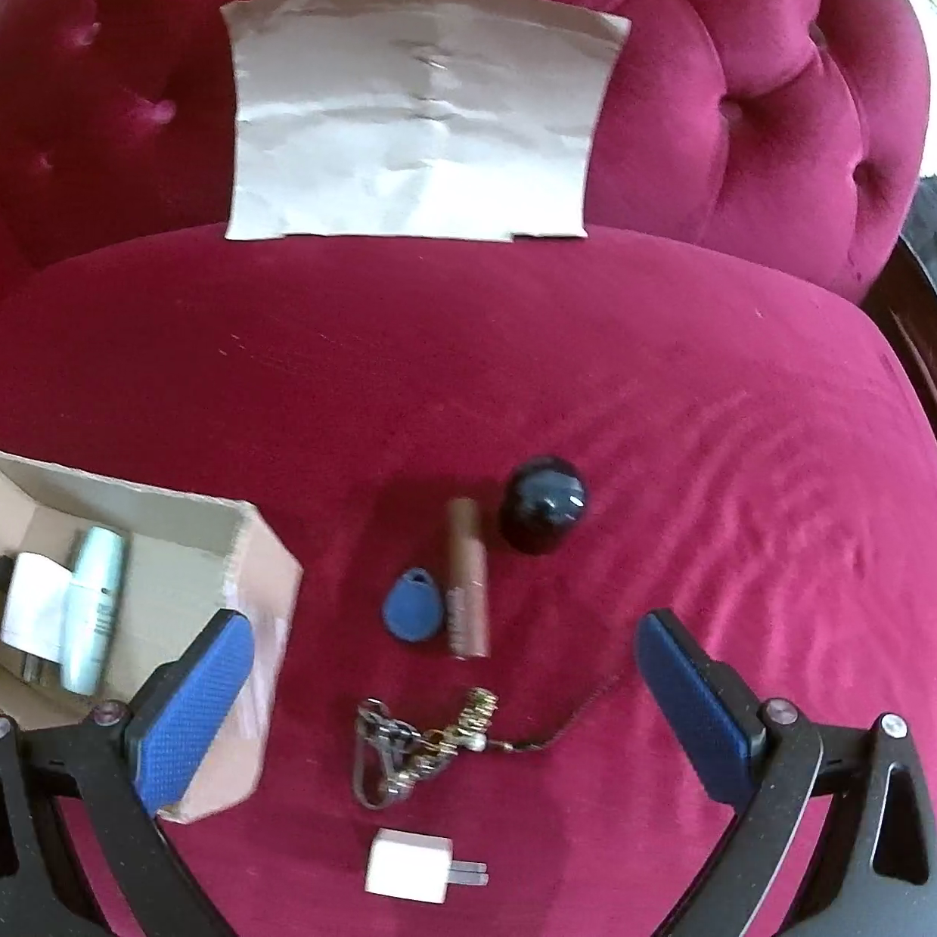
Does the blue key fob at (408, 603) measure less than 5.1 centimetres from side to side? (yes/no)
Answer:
yes
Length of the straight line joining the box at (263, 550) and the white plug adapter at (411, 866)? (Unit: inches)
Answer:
Looks like 5.5 inches.
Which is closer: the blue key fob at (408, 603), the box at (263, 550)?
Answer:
The box is the nearer one.
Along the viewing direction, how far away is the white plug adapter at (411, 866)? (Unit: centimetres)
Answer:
Roughly 13.4 centimetres.
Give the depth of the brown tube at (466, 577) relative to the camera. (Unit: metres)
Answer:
It's 0.203 metres away.
